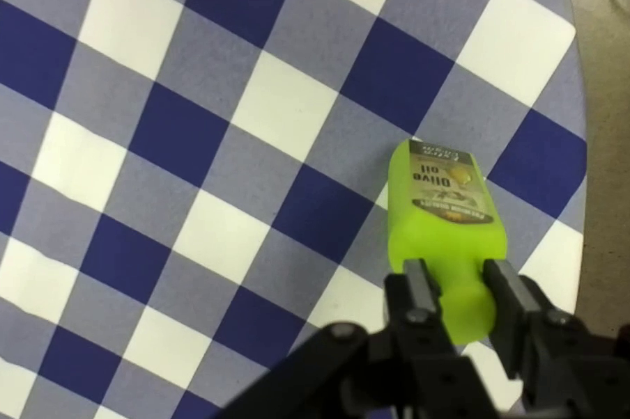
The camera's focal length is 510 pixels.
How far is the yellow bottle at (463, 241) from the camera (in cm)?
17.3
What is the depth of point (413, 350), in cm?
11.5
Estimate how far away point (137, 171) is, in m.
0.28
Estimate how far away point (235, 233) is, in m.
0.28
